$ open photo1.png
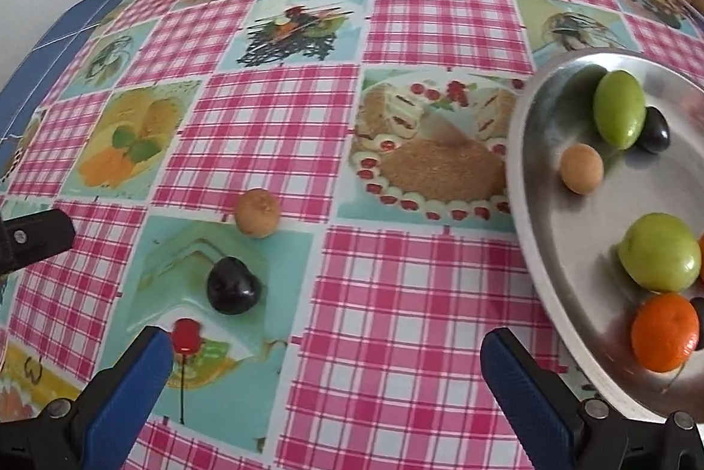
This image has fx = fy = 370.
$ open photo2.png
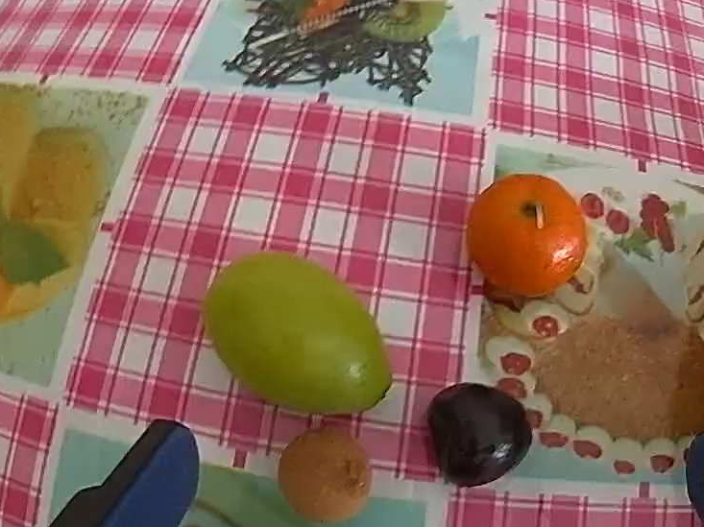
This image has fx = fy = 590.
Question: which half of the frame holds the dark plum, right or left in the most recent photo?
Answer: right

